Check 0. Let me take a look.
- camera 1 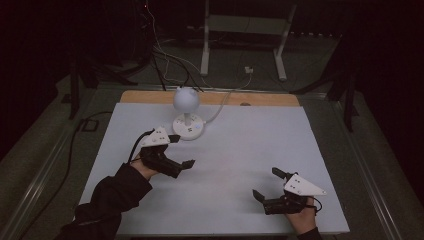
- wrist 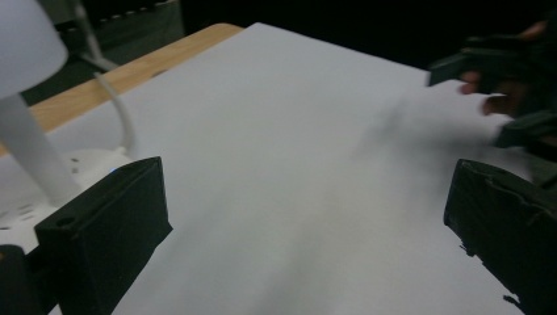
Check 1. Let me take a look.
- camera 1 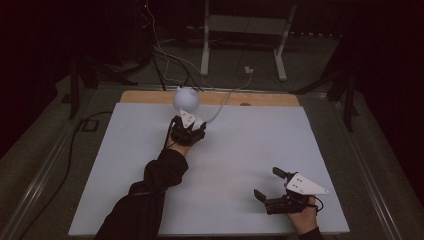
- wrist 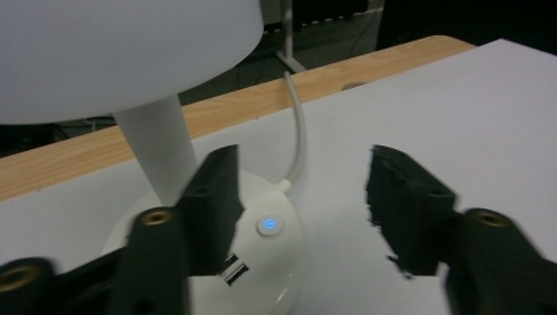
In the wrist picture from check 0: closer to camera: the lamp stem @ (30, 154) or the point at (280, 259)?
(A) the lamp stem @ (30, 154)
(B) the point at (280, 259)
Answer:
(A)
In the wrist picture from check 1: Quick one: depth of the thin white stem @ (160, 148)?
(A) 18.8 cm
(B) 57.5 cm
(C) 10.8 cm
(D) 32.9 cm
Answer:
(C)
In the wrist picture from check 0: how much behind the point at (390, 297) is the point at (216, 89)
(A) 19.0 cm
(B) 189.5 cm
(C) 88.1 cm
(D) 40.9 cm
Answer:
(A)
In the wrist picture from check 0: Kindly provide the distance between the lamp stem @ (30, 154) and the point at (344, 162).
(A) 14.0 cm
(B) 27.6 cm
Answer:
(B)
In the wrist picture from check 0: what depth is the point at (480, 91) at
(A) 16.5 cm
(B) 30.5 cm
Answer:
(B)
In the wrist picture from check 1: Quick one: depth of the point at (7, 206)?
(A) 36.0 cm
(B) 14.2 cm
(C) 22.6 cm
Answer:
(C)
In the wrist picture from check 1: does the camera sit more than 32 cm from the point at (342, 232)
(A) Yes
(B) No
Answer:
(B)
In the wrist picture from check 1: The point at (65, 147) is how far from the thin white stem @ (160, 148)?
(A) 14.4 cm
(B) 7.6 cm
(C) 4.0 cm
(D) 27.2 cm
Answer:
(D)
